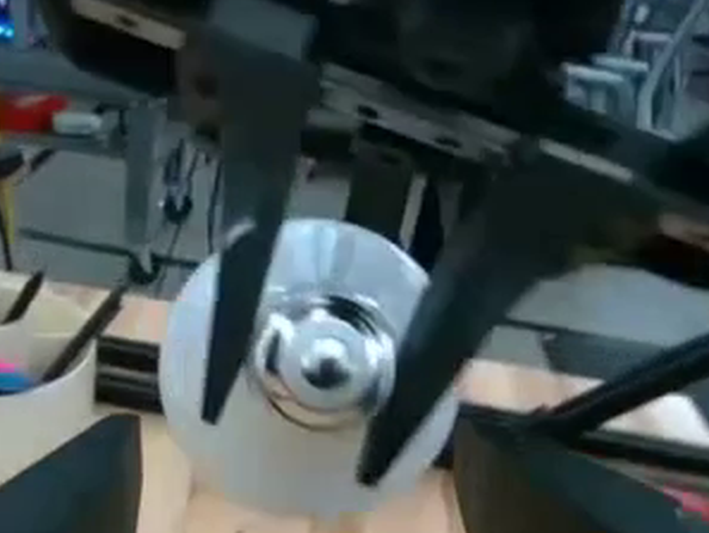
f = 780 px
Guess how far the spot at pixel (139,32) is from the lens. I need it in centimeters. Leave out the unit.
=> 19.2
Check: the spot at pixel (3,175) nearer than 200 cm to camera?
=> yes
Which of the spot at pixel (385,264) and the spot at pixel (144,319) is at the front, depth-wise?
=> spot at pixel (385,264)
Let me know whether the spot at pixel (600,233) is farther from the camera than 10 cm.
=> yes
